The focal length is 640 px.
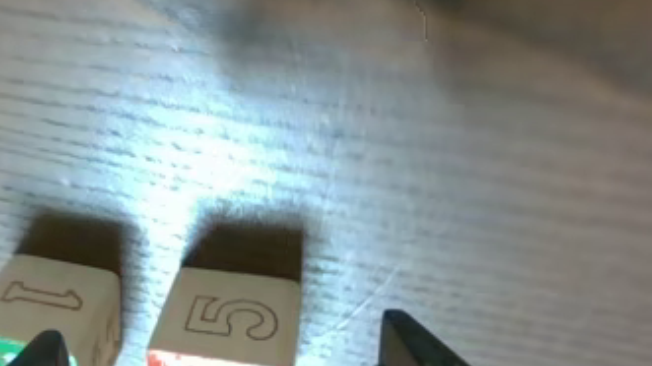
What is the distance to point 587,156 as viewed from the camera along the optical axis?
0.463ft

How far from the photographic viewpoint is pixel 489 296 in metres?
0.158

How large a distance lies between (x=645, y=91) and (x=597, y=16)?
0.018m

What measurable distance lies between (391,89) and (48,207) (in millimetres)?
87

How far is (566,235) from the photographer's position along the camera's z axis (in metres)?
0.150

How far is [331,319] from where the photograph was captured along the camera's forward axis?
0.162 metres

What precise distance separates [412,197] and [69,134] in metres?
0.079

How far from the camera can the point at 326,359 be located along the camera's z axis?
16.8 cm

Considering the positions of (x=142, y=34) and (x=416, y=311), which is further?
(x=416, y=311)

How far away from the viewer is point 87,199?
14.9cm

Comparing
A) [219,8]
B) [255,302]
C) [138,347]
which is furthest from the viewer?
[138,347]

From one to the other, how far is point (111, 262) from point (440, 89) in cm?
8.9

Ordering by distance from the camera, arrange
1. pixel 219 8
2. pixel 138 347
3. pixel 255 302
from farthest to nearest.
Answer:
pixel 138 347
pixel 255 302
pixel 219 8

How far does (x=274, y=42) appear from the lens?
0.428ft

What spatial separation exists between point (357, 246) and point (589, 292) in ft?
0.169

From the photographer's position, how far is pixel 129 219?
15.1 cm

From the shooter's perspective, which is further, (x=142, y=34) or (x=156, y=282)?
(x=156, y=282)

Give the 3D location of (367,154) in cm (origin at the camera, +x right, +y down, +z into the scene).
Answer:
(0.8, -0.6, 14.2)

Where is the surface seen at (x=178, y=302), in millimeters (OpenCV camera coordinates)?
(-34, 27, 144)

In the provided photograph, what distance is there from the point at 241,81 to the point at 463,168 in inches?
1.99

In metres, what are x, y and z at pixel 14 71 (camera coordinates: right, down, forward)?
(-0.070, -0.025, 0.134)

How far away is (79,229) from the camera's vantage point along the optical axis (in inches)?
6.01

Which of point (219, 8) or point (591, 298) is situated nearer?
point (219, 8)
